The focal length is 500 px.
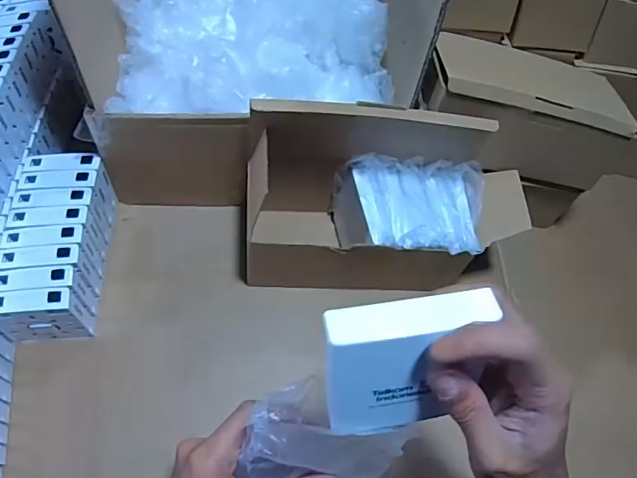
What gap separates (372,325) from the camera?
0.734 ft

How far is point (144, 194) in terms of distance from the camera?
1.736 ft

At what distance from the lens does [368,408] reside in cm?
25.8

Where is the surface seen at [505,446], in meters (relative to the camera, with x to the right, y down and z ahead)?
(0.101, 0.104, 0.233)

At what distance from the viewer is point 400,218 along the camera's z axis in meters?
0.458

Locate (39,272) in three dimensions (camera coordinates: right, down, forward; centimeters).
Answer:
(-24.7, 2.5, 39.7)

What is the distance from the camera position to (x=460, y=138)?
0.449 meters

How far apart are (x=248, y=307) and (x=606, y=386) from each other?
16.74 inches

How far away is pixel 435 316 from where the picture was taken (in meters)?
0.228

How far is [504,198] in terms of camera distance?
0.463m

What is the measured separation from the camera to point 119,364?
449mm

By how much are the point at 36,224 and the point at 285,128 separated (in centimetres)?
26.1

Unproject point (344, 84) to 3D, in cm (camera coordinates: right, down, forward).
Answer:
(3.1, -16.4, 51.6)

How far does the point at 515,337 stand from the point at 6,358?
0.455m

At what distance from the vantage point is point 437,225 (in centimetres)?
45.9
